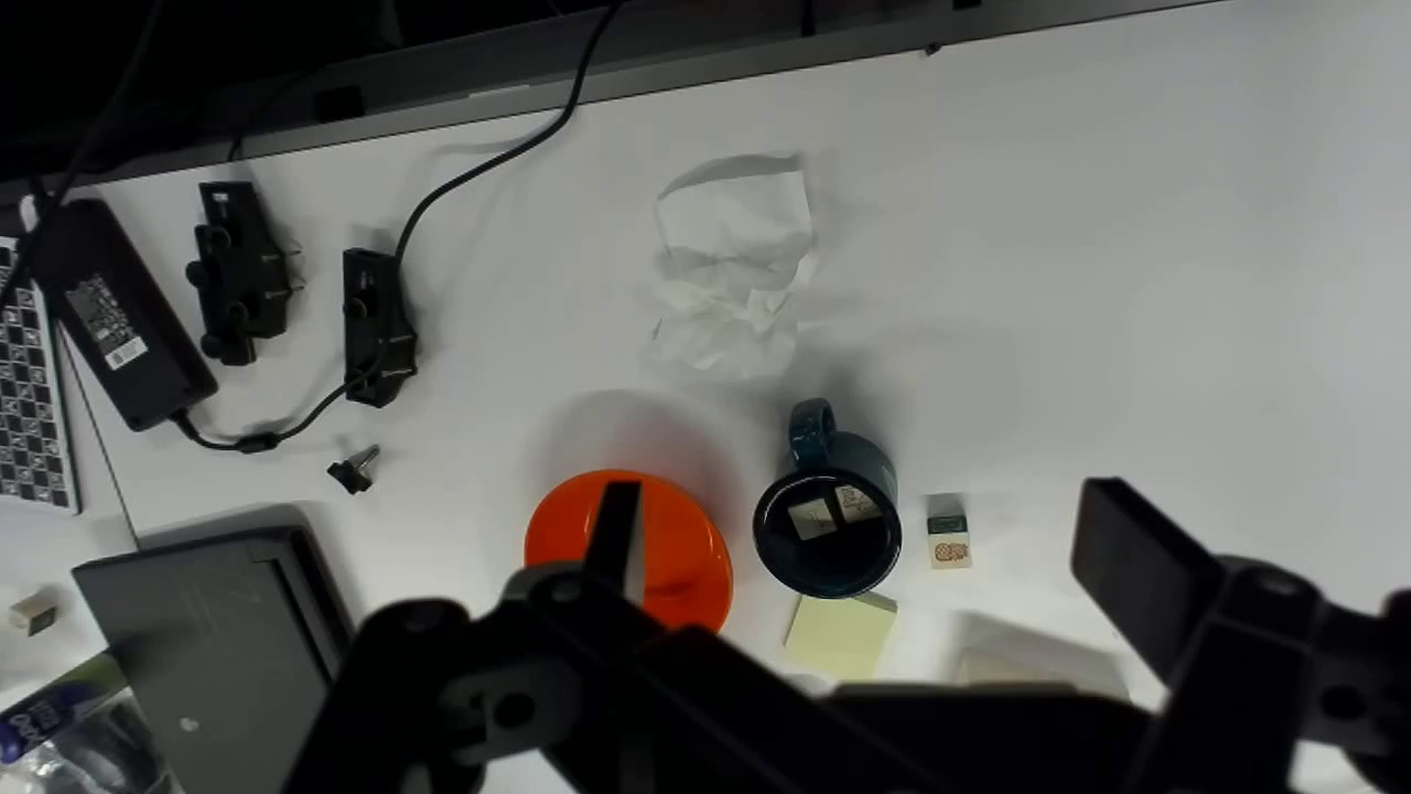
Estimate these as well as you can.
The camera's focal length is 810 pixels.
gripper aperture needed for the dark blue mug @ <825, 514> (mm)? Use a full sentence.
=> The real-world width of the dark blue mug @ <825, 514> is close to 90 millimeters.
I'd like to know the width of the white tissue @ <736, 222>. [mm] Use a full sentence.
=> From the image, the width of the white tissue @ <736, 222> is estimated at 107 millimeters.
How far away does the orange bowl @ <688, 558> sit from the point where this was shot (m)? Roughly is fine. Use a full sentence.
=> The orange bowl @ <688, 558> is at a depth of 0.67 meters.
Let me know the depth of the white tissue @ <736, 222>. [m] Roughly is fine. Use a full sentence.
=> The white tissue @ <736, 222> sits 0.57 meters from the camera.
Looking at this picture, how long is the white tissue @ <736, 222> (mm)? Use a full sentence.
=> The longest measurement of the white tissue @ <736, 222> is around 157 millimeters.
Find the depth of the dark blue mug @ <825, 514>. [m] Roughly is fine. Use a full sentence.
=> Looking through the camera, the dark blue mug @ <825, 514> is about 0.60 meters away.
